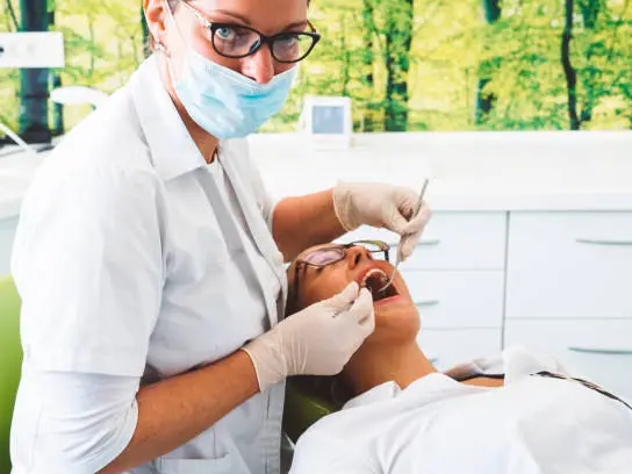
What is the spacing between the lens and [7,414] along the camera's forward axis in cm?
115

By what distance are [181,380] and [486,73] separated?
1.94m

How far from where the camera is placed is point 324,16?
8.65 ft

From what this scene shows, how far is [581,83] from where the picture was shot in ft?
8.78

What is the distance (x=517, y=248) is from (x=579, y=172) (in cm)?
38

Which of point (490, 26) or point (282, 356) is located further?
point (490, 26)

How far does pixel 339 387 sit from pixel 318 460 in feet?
1.10

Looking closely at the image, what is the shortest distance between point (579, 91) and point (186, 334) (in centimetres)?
205

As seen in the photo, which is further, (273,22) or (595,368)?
(595,368)

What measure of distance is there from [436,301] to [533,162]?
0.66m

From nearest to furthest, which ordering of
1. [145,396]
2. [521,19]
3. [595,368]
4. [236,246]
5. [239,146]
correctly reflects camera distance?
[145,396] → [236,246] → [239,146] → [595,368] → [521,19]

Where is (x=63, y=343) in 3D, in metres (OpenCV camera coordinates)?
(-0.30, 0.13, 0.91)

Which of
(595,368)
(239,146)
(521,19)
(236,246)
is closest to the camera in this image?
(236,246)

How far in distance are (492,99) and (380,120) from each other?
1.31 feet

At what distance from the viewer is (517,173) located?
232 cm

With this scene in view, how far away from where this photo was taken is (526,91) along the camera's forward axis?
8.80 ft

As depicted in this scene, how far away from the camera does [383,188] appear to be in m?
1.62

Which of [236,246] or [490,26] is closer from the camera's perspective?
[236,246]

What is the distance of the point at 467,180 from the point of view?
2.23 metres

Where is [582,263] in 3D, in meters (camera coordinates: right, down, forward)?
(0.75, 0.07, 2.14)

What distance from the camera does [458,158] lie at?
2528 mm

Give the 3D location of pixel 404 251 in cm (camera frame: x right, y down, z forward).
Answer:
(18, 3, 150)

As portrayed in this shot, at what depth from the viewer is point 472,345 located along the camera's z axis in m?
2.20
